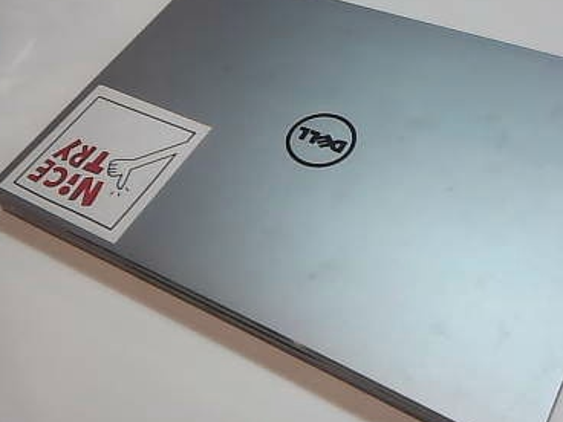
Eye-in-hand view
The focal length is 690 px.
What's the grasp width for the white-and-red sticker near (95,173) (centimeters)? approx. 8.9 cm
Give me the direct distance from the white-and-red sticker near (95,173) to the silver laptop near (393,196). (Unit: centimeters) approx. 17.2 cm
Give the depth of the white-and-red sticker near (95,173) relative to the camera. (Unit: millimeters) approx. 402 mm
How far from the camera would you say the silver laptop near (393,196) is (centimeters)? approx. 36.5 cm
